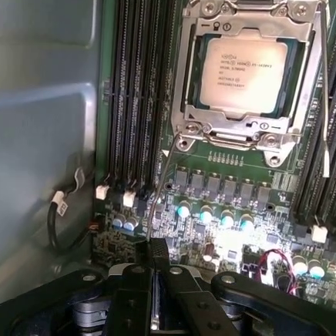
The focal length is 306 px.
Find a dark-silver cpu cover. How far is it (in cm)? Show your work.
Location: (242, 117)
Opposite edges: (178, 57), (316, 74)
Size in pixels = √((316 − 178)² + (74 − 57)²) = 139 px
True size ≈ 7.6 cm
Distance from the camera = focal length × true size ÷ size in pixels = 306 × 7.6 ÷ 139 = 16.7 cm
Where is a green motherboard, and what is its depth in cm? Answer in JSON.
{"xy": [188, 168], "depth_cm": 20.3}
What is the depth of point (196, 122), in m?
0.187
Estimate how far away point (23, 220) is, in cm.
16.4
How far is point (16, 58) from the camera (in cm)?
13.2
